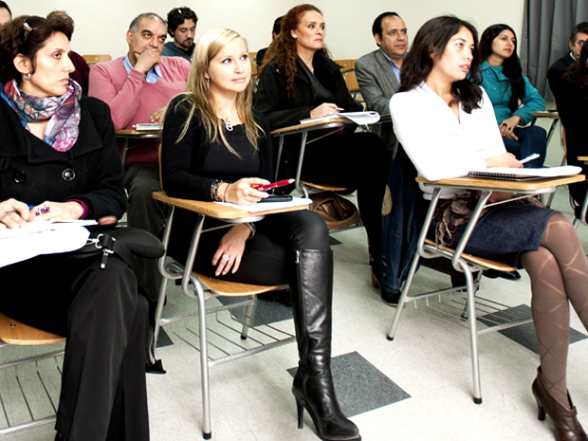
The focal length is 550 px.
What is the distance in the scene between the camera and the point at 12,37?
1.41m

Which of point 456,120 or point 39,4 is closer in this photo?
point 456,120

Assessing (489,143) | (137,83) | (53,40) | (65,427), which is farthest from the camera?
(137,83)

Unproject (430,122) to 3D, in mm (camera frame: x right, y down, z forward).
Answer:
(466, -335, 1913)

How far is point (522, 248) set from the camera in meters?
1.64

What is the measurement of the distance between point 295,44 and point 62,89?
164 cm

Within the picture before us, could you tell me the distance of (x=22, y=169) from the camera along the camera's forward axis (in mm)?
1410

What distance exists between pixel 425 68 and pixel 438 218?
1.89ft

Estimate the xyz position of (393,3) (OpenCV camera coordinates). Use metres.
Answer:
(1.08, -2.37, 6.08)

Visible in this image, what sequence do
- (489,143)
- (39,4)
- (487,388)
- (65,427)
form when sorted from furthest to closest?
(39,4)
(489,143)
(487,388)
(65,427)

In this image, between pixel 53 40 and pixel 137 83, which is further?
pixel 137 83

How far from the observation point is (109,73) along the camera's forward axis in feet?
8.19

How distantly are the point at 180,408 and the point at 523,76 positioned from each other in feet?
10.2

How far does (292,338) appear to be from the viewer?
5.21 ft

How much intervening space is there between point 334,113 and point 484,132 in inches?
29.0

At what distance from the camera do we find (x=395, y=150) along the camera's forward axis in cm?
297

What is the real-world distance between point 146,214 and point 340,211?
102cm

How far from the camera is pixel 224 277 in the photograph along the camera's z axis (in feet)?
5.16

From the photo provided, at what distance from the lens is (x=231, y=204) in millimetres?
1441

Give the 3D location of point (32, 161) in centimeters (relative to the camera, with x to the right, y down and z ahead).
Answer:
(-67, -15, 140)

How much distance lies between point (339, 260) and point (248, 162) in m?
1.18

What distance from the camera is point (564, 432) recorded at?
1451mm
